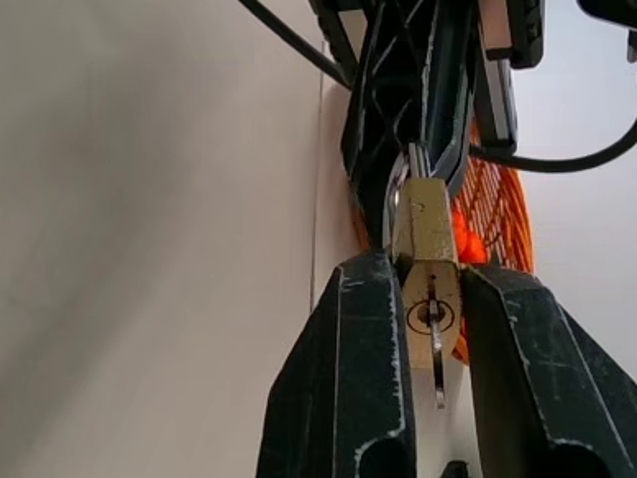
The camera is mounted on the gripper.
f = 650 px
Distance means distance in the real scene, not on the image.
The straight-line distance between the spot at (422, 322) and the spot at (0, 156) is 0.174 m.
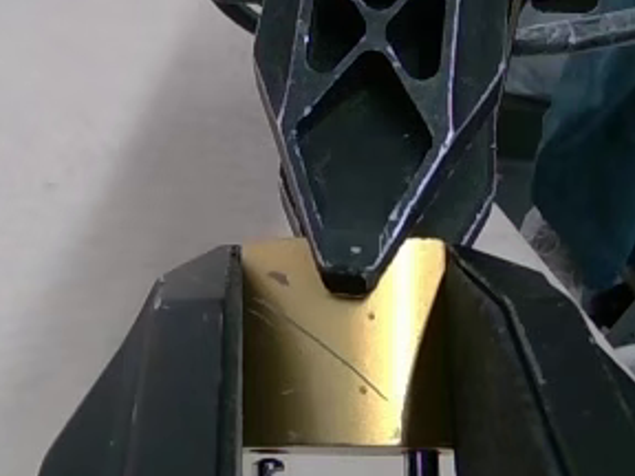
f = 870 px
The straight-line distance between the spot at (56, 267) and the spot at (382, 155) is 0.199 m.
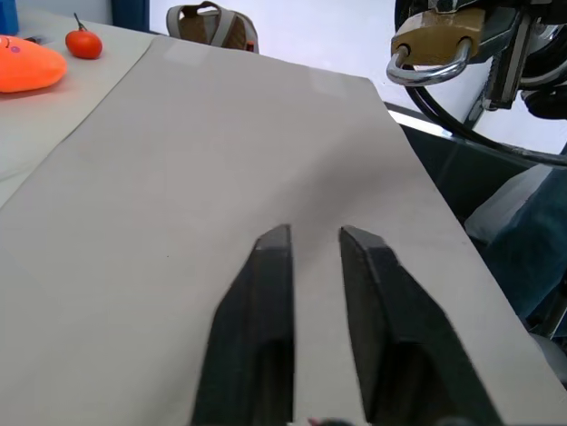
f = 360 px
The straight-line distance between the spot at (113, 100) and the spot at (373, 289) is 0.418 m.
